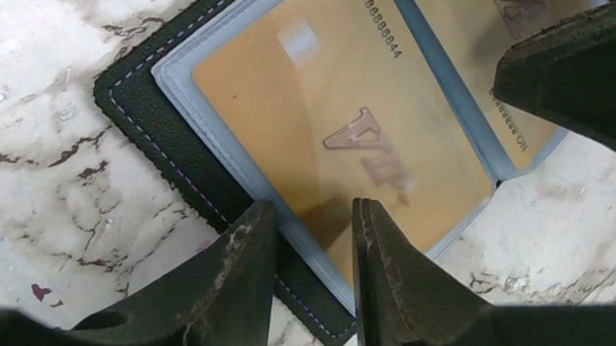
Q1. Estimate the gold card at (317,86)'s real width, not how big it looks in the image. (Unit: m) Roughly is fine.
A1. 0.05 meters

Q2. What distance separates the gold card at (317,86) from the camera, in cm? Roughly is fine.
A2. 14 centimeters

